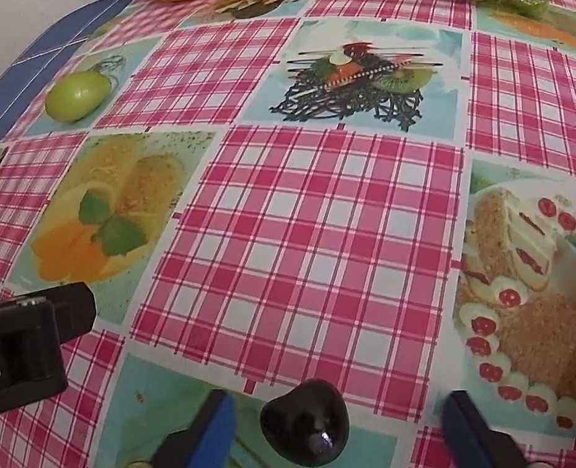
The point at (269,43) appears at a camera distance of 24.4cm.
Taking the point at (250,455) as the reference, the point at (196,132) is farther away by 9.4cm.
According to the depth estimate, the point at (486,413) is 10.2cm from the camera.
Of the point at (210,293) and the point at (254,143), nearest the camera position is the point at (210,293).
